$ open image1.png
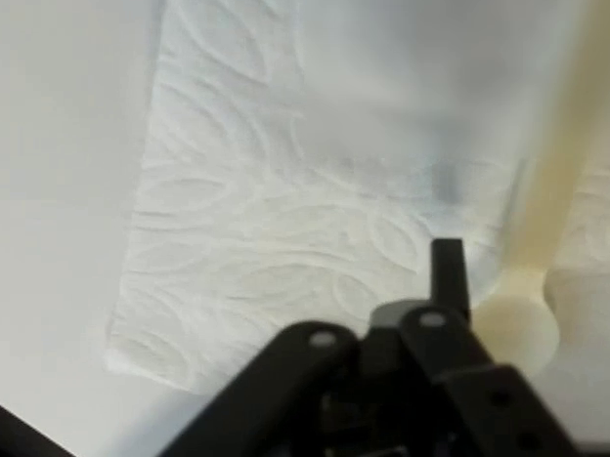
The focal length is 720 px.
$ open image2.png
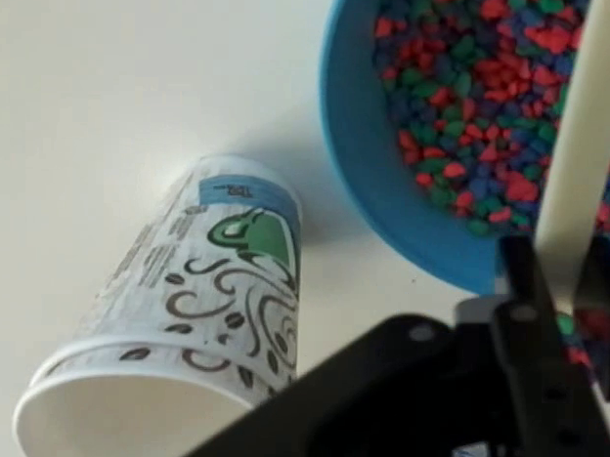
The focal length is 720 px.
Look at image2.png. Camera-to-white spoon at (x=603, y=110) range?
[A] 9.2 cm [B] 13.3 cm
B
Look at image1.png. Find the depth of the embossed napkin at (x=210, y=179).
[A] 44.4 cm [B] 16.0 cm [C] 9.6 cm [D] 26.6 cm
B
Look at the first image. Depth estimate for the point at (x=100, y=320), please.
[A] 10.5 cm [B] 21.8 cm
B
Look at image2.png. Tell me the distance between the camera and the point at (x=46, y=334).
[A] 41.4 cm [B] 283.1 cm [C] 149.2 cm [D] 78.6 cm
A
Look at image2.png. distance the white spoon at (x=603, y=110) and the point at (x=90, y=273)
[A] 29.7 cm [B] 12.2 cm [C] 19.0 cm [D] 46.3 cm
A
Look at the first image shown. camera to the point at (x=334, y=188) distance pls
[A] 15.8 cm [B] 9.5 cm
A
